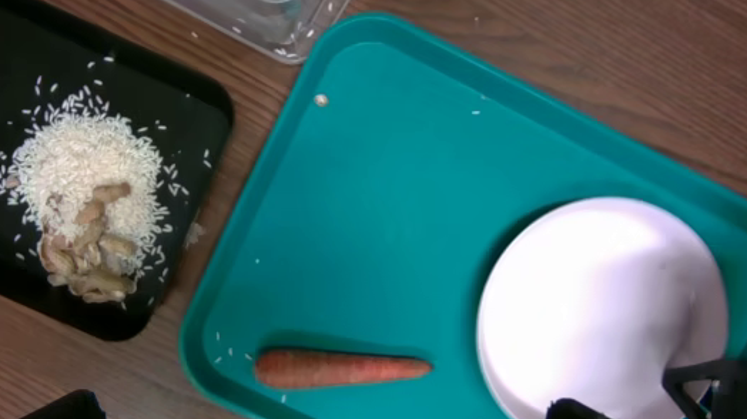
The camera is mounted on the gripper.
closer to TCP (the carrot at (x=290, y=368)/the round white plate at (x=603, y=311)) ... The carrot
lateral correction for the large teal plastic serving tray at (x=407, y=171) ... Right by 60 mm
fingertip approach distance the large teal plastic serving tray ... 262 mm
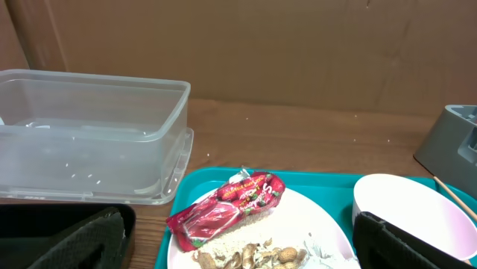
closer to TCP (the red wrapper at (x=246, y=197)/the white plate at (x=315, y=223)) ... The red wrapper
